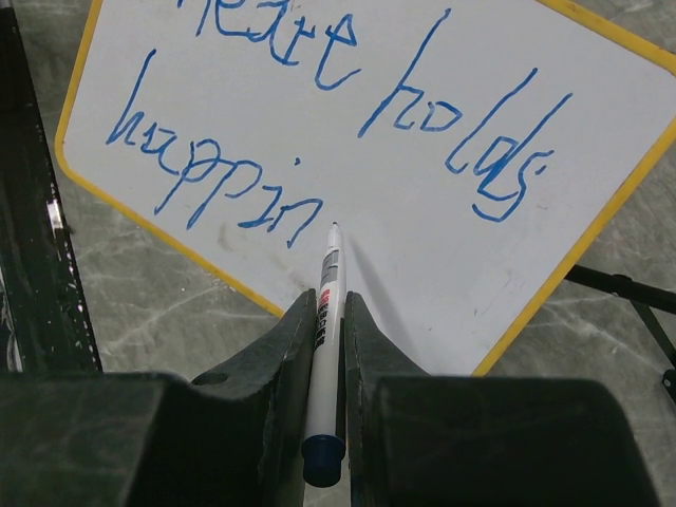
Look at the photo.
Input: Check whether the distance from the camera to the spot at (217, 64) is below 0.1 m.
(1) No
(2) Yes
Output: 1
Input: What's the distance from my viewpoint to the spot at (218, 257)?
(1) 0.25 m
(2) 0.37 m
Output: 1
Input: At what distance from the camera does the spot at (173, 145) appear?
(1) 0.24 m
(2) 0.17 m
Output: 1
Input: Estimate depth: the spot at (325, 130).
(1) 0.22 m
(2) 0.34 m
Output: 1
